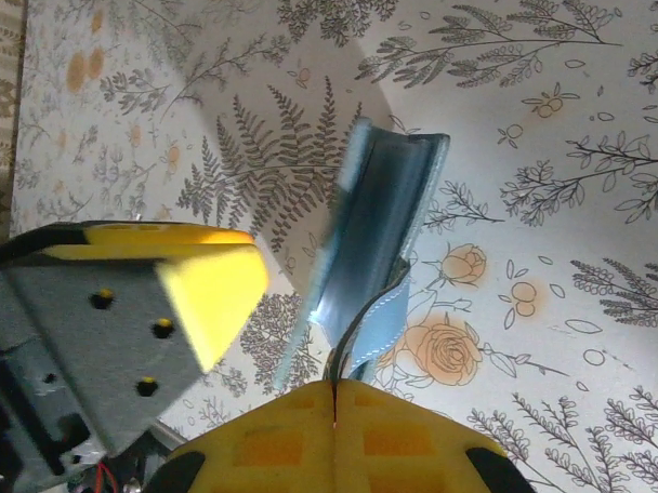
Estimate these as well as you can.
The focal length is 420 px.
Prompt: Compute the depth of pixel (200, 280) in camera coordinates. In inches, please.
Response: 4.6 inches.

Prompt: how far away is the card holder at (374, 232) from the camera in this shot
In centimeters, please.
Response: 14.2 centimeters.

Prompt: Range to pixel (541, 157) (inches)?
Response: 6.4 inches.

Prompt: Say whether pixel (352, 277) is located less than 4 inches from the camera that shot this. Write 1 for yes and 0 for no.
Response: 0

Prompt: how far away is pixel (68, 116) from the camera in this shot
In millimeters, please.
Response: 410 millimeters.

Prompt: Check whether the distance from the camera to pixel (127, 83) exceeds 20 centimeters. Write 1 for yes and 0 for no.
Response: 1

